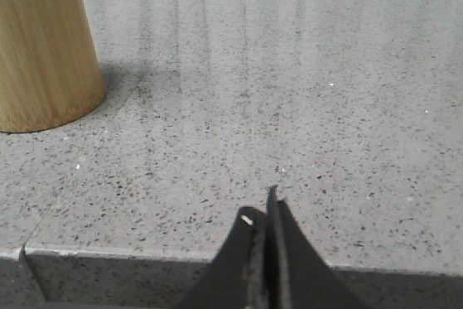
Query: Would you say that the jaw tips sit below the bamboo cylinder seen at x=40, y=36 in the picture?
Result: Yes.
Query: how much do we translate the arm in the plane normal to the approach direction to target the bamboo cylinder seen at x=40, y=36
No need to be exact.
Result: 5 inches left, 1 inch up.
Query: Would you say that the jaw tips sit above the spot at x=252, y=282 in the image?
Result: Yes.
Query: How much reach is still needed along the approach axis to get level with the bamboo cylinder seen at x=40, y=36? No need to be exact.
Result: 6 inches.
